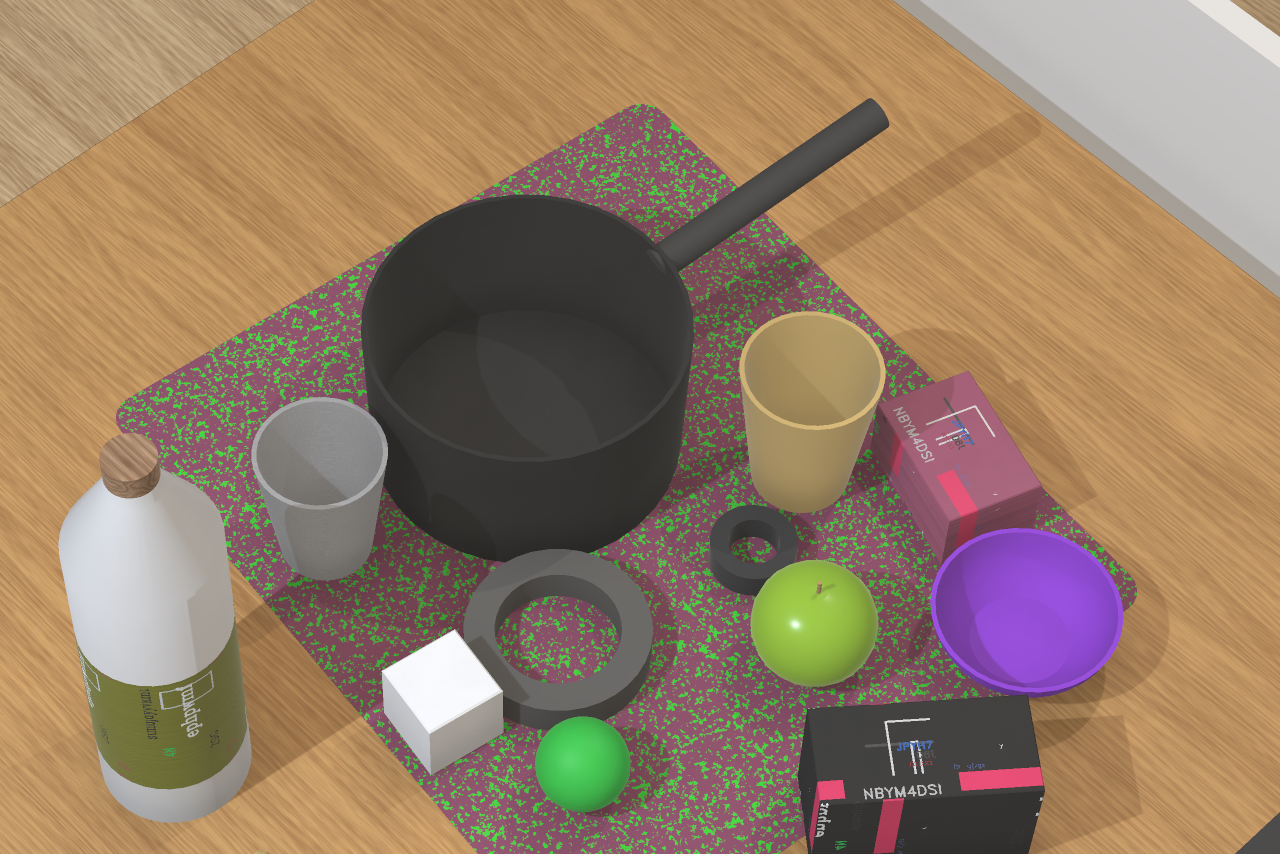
Taking depth into account, the cup at pixel [813, 391] and the spot at pixel [605, 407] are 0.13 metres apart.
Along the camera's viewing axis, the spot at pixel [208, 473] is 2.12 metres out.
Measured from the camera, the spot at pixel [522, 259] is 2.16 metres away.
The distance between the lens and the cup at pixel [813, 391] is 2.12 metres.
The estimated distance from the pot at pixel [548, 358] to the box at pixel [921, 777] is 0.41 metres.
The camera sees the pot at pixel [548, 358] at a depth of 2.18 metres.
From the viewpoint of this photo, the box at pixel [921, 777] is 1.93 metres away.
